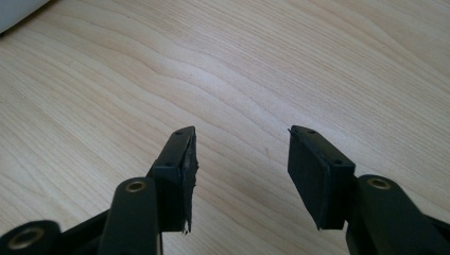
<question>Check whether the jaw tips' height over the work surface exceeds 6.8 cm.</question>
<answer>Nope</answer>
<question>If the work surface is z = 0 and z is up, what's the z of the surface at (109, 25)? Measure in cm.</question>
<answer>0.0</answer>
